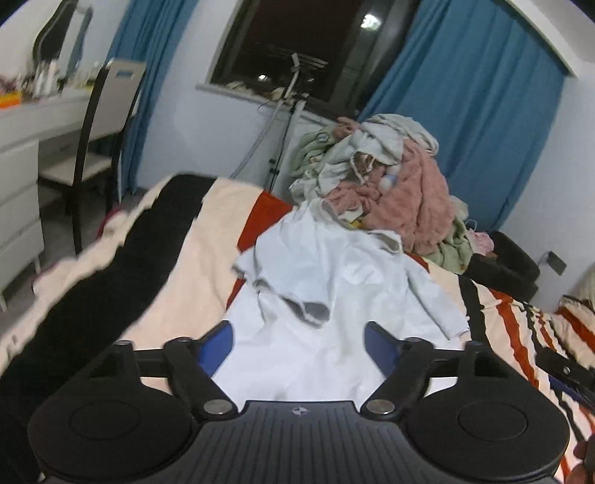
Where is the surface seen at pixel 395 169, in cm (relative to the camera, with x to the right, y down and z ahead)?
(43.2, -40.3, 115.1)

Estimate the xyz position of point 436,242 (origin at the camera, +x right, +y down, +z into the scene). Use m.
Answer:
(0.680, -0.078, 1.256)

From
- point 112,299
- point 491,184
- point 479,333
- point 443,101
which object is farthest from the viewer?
point 491,184

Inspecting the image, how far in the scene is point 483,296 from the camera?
71.6 cm

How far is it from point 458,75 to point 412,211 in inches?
42.06

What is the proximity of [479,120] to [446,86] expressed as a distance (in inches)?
12.62

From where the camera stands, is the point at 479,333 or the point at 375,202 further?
the point at 375,202

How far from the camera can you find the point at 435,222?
1.193 metres

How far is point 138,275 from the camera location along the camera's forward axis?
322 mm

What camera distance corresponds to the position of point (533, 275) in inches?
49.89

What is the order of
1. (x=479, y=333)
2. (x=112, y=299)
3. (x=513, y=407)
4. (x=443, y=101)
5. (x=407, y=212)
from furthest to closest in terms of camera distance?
(x=443, y=101)
(x=407, y=212)
(x=479, y=333)
(x=112, y=299)
(x=513, y=407)

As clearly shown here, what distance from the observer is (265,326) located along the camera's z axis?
14.03 inches

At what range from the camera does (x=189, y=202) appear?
49.5 cm

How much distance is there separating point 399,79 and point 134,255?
1.613 metres

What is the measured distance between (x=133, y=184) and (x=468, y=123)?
2261mm

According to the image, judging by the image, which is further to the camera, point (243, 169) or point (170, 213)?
point (243, 169)

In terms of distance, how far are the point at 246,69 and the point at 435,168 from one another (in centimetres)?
125.9

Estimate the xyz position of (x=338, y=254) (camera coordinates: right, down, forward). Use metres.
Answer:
(0.080, -0.008, 0.558)

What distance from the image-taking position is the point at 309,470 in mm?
42

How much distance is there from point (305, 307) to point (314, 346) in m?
0.067

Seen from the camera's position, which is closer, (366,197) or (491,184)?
(366,197)

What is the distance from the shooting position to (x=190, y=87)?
135.9cm

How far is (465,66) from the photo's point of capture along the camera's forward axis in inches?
46.50
